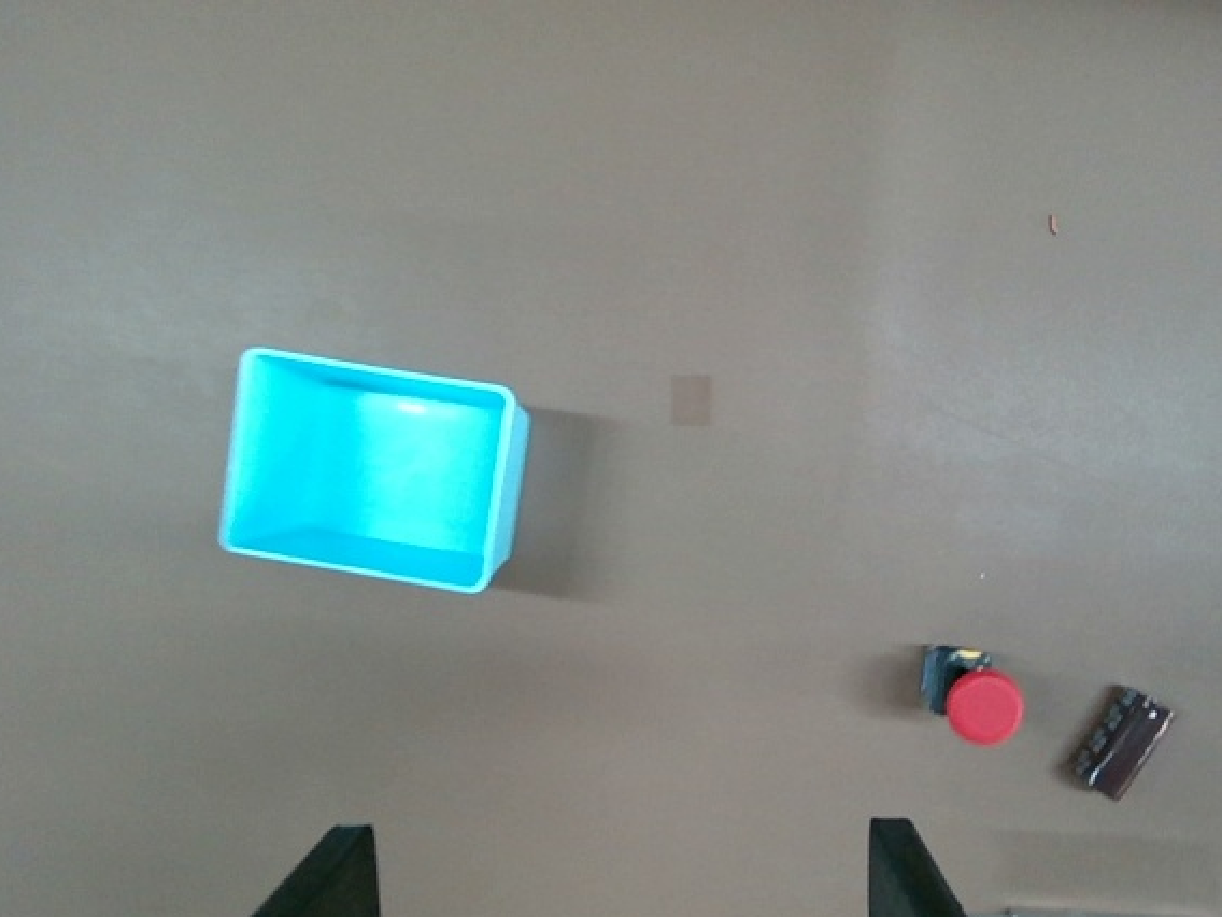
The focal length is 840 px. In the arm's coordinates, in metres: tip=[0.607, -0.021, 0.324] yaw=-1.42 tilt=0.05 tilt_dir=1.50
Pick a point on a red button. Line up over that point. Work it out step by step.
Red button: pixel (986, 698)
Where the gripper would land: (692, 587)
Gap right in the picture ≈ 0.150 m
Gap up in the picture ≈ -0.046 m
Picture right, in the arm's axes = (cos(yaw), sin(yaw)) = (cos(-1.42), sin(-1.42)) = (0.150, -0.989)
Picture up, in the arm's axes = (-sin(yaw), cos(yaw)) = (0.989, 0.150)
Move = gap right · picture right + gap up · picture up = 0.150 · (0.150, -0.989) + (-0.046) · (0.989, 0.150) = (-0.023, -0.155) m
New position = tip + move = (0.607, -0.021) + (-0.023, -0.155) = (0.584, -0.176) m
Distance to move = √((-0.023)² + (-0.155)²) = 0.157 m
Lined up before the move (within 0.02 m)? 0.157 ≥ 0.02, so no
